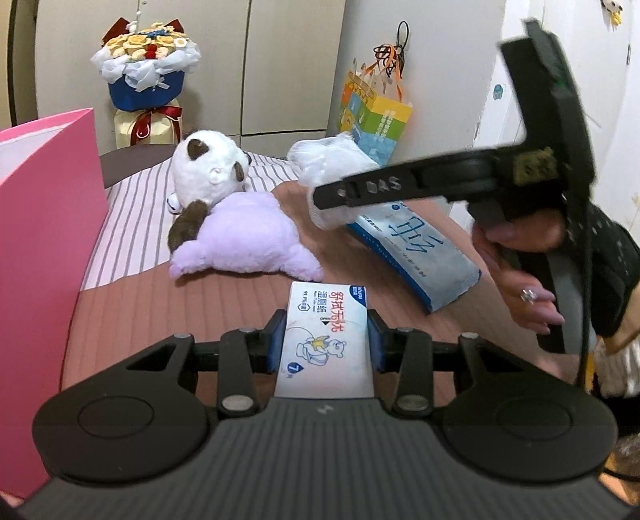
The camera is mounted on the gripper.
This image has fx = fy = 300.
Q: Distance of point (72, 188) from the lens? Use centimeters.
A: Approx. 16.3cm.
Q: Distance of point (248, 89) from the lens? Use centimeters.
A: Approx. 86.8cm.
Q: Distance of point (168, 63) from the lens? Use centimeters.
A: Approx. 49.8cm.
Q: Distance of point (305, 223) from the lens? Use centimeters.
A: Approx. 28.5cm.
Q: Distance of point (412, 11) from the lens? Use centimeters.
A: Approx. 60.8cm.
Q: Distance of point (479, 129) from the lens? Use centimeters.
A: Approx. 53.9cm.
